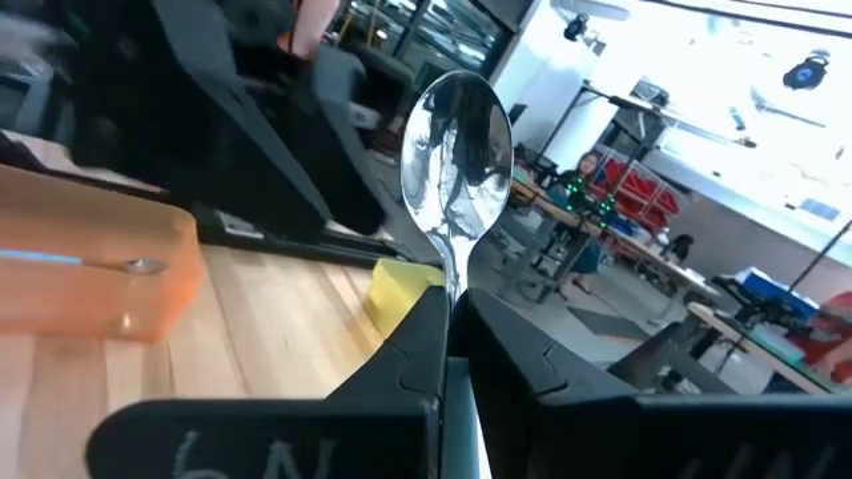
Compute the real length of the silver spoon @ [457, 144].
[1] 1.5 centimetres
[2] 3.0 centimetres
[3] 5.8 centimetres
[3] 5.8 centimetres
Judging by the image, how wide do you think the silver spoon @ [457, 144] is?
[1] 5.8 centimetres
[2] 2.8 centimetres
[2] 2.8 centimetres
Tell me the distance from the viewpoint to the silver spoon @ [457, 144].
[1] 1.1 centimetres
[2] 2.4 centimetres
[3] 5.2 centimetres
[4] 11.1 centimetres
[4] 11.1 centimetres
